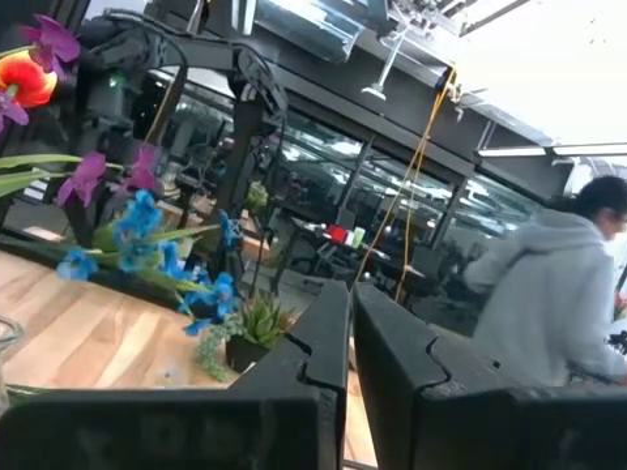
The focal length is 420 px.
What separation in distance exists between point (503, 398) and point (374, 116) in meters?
4.458

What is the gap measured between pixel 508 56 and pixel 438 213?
64.00 inches

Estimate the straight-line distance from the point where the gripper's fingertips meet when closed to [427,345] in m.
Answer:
0.038

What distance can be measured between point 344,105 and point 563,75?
6.272 feet

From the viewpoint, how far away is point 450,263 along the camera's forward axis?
453.8cm

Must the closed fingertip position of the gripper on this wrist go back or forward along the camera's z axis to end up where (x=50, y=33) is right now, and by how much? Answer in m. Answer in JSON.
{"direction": "forward", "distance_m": 0.125}

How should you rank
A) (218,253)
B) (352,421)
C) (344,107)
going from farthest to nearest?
(344,107) → (218,253) → (352,421)

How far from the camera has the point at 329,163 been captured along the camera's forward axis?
14.029ft

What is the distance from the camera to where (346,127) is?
4.265 metres

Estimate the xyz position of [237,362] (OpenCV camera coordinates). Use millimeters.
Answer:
(-105, 176, 594)

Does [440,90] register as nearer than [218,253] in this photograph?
No

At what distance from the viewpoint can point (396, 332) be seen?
7.7cm

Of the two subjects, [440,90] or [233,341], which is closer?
[233,341]

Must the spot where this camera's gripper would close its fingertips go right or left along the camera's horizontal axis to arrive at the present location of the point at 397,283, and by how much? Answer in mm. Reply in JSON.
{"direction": "right", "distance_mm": 866}

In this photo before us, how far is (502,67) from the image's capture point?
361.6 cm

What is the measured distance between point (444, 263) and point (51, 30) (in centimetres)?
458.3

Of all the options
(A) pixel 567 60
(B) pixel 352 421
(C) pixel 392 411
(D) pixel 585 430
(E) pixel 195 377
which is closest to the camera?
(D) pixel 585 430

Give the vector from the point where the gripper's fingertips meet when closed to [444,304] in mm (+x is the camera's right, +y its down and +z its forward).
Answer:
(1392, 727, 4446)

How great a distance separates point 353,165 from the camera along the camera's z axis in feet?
14.135

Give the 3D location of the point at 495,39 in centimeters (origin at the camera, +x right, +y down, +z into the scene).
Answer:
(144.9, -155.1, 334.6)

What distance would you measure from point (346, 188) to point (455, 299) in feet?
5.497

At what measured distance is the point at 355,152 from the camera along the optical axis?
429.7 centimetres

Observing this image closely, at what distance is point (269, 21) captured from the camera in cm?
390.6

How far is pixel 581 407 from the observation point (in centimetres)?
3.5

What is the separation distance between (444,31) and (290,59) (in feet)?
4.740

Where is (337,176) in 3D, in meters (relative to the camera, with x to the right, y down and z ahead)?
(0.245, -0.584, 4.299)

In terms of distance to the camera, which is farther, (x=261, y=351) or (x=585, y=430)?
(x=261, y=351)
